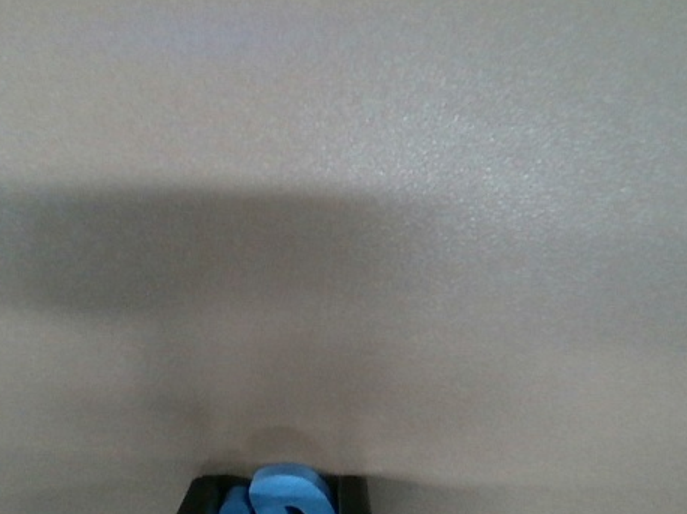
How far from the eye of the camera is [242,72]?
0.140 meters

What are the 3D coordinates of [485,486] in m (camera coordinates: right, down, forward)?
(0.038, 0.061, 0.151)

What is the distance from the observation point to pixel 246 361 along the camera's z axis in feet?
0.479

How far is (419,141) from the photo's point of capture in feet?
0.471

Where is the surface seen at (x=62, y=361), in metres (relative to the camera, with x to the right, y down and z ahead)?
(-0.072, 0.027, 0.144)

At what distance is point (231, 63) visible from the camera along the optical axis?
5.51 inches

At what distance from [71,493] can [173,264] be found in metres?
0.068

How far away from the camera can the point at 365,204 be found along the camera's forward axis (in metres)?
0.144

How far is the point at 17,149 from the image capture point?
139 millimetres

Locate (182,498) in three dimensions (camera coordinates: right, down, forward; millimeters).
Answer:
(-43, 64, 148)

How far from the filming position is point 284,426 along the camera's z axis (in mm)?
148

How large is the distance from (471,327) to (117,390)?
9.2cm

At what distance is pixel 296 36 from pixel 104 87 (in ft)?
0.156

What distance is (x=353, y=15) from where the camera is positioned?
0.461 ft

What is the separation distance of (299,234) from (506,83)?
61 millimetres

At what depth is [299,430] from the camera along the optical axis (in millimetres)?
148

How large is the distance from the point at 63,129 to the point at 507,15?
109 mm
